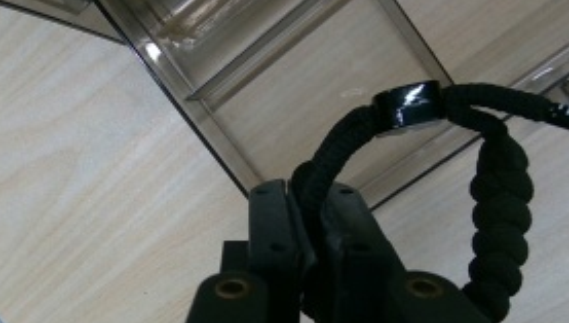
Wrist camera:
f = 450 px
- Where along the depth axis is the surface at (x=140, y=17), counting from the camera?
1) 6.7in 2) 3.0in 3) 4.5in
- 1) 6.7in
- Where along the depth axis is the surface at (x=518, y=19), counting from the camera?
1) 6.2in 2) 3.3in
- 1) 6.2in
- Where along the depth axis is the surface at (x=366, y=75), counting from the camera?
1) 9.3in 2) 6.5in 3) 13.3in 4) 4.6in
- 2) 6.5in
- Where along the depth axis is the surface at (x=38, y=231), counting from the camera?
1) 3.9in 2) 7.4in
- 2) 7.4in
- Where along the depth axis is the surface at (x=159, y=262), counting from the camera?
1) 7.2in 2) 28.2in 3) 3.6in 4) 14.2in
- 1) 7.2in
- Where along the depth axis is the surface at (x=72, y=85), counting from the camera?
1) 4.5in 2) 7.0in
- 2) 7.0in
